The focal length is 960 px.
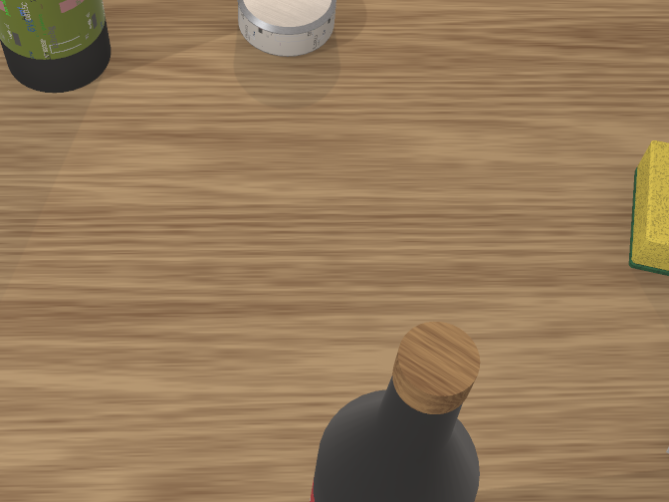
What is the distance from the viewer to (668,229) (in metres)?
0.709

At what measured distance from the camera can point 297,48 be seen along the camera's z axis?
816mm

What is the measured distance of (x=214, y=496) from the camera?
62.0 centimetres

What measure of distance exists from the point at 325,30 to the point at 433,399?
0.534m

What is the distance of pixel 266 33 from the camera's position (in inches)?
31.65

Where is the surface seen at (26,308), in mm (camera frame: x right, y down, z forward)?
(-222, 41, 682)

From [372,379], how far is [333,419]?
221 millimetres

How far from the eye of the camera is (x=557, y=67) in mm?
843

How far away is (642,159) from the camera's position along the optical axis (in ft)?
2.522

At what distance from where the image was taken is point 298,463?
63.7 centimetres

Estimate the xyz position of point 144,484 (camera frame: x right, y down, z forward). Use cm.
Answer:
(-12.4, 15.3, 62.1)

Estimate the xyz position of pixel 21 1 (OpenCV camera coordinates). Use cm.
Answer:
(-23.3, -18.5, 70.3)

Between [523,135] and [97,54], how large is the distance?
359 mm

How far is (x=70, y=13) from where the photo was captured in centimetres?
72.6

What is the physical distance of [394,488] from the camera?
0.407m
